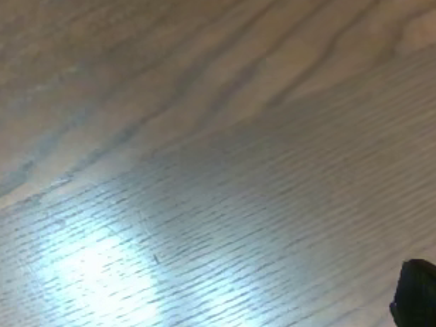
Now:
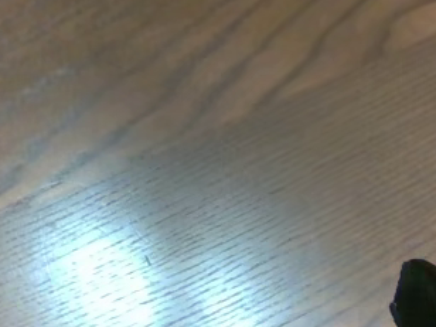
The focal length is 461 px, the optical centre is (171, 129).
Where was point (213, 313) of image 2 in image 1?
[219, 313]
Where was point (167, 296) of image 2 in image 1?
[175, 295]
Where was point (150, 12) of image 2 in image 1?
[164, 10]
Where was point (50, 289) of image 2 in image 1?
[58, 286]
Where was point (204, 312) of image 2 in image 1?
[211, 311]
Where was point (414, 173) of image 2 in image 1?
[423, 175]
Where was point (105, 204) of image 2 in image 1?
[115, 202]
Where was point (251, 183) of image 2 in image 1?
[261, 183]
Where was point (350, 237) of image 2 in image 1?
[358, 238]
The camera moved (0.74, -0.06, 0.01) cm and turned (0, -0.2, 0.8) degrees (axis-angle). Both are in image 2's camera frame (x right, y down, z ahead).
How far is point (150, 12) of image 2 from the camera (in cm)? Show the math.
Same point in image 1: (164, 10)
Lens distortion: small
Without the rotation = (164, 10) rotated by (0, 0.2, -0.8) degrees = (164, 10)
Shift in x = 164 - 150 = 14 px
Pixels from centre = 164 - 171 = -7 px
Depth = (focal length * move right - pixels from centre * move ahead) / shift = (461 * 0.74 - (-7) * 0.01) / 14 = (341.14 - (-0.07)) / 14 = 341.21 / 14 = 24.4 cm
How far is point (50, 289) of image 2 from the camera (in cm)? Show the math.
Same point in image 1: (58, 286)
Lens distortion: small
Without the rotation = (58, 286) rotated by (0, 0.2, -0.8) degrees = (62, 287)
Shift in x = 62 - 50 = 12 px
Pixels from centre = 62 - 171 = -109 px
Depth = (focal length * move right - pixels from centre * move ahead) / shift = (461 * 0.74 - (-109) * 0.01) / 12 = (341.14 - (-1.09)) / 12 = 342.23 / 12 = 28.5 cm
